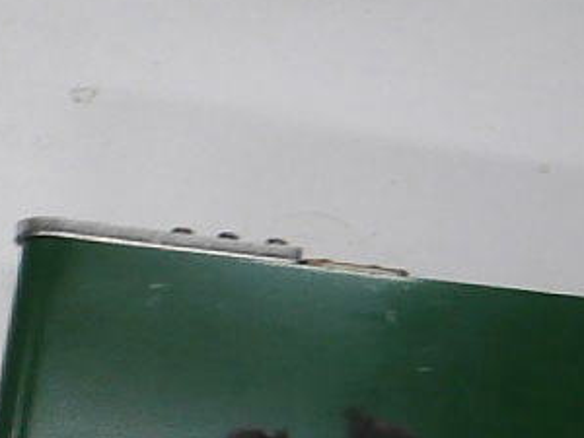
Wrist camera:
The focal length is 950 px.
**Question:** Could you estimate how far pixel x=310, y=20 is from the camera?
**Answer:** about 0.376 metres

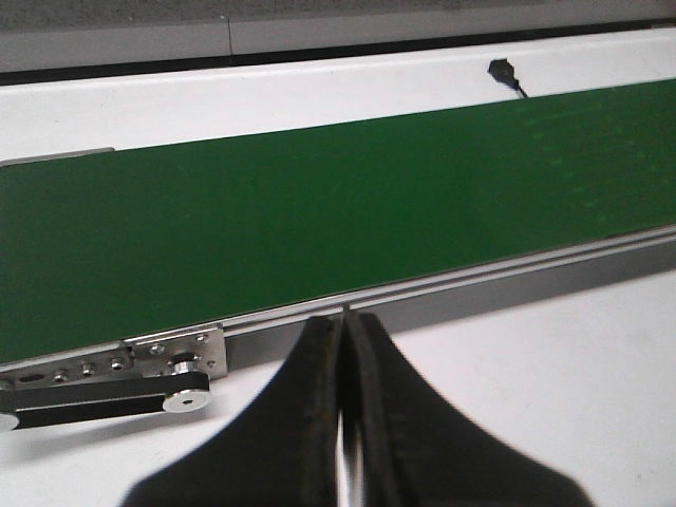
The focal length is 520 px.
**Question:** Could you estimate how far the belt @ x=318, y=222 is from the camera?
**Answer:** about 0.346 metres

